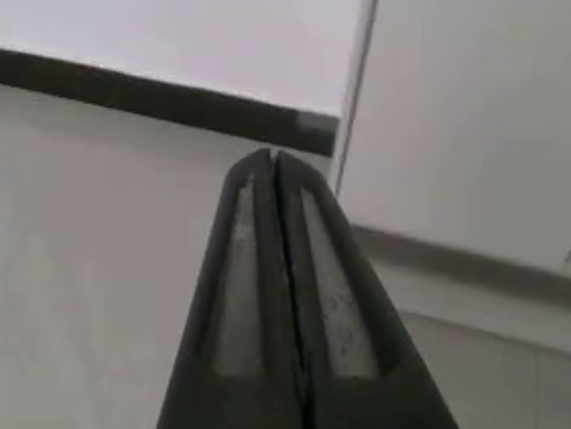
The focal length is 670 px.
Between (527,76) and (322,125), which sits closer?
(527,76)

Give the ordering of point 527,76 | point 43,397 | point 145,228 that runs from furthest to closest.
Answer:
point 145,228 > point 43,397 > point 527,76

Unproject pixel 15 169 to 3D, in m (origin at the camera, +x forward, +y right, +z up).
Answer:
(1.010, -0.431, 0.071)

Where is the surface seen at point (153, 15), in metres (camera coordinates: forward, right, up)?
(1.004, -0.208, 0.308)

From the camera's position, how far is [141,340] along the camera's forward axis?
33.54 inches

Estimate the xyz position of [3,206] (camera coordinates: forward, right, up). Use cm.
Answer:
(96.6, -43.1, 1.2)

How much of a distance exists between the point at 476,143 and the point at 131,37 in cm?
60.0

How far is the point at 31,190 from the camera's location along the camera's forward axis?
98.8 centimetres

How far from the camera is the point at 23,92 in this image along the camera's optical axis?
3.675 ft

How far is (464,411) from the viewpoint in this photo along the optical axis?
0.839 meters

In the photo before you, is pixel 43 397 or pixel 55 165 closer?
pixel 43 397

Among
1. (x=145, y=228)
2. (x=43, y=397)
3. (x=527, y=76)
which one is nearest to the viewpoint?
(x=527, y=76)

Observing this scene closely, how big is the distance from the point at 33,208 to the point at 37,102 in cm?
22.8

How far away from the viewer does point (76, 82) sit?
1.107m

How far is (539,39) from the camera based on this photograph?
59.9cm

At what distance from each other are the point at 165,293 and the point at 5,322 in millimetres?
216

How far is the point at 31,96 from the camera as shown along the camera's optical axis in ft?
3.641

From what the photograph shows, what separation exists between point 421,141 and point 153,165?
1.563 ft

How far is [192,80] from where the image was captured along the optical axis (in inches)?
42.20

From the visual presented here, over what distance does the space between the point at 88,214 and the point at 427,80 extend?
551mm

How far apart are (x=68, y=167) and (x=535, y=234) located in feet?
2.218

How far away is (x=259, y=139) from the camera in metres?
1.078

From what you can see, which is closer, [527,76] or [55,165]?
[527,76]
